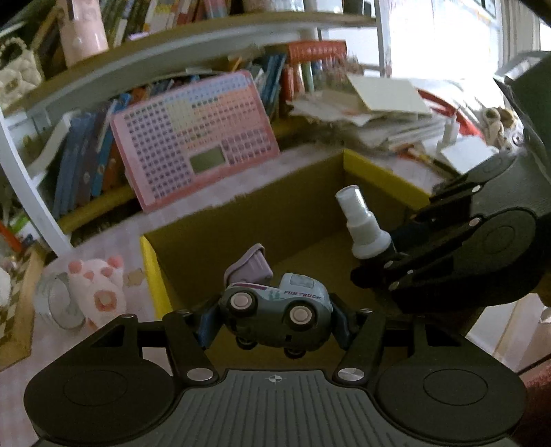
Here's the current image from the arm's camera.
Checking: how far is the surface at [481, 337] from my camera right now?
197 millimeters
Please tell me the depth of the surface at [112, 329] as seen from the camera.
77 millimeters
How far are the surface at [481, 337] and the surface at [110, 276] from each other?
441 millimeters
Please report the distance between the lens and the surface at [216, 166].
499 millimeters
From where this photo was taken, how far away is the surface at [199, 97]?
454 millimeters
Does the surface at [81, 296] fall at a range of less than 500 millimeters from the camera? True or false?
True
